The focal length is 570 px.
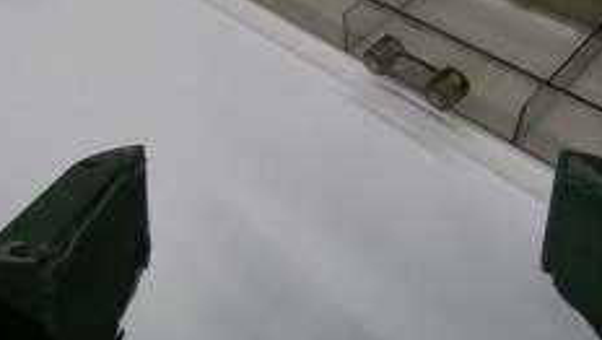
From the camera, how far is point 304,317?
0.494ft

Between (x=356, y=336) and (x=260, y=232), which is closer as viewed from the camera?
(x=356, y=336)

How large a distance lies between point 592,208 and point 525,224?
82 mm

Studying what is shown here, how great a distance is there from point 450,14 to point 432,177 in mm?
83

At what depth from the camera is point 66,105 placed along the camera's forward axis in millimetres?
211

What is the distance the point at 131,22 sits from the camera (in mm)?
242

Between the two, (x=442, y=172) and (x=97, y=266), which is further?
(x=442, y=172)

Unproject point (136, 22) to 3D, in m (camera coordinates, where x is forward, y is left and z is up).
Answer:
(0.241, 0.072, 0.065)

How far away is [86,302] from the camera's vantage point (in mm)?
71

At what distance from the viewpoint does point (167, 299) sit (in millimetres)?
157

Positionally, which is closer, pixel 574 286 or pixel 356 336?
pixel 574 286

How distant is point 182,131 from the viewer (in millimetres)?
197

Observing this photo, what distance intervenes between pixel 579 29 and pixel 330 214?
123mm

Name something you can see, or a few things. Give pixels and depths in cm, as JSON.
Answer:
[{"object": "small bar handle", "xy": [416, 71], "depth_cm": 18.2}]

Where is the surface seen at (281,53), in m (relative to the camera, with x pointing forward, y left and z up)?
(0.219, 0.008, 0.046)

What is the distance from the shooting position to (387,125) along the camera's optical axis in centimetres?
19.0

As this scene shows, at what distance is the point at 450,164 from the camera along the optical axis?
17.7 cm
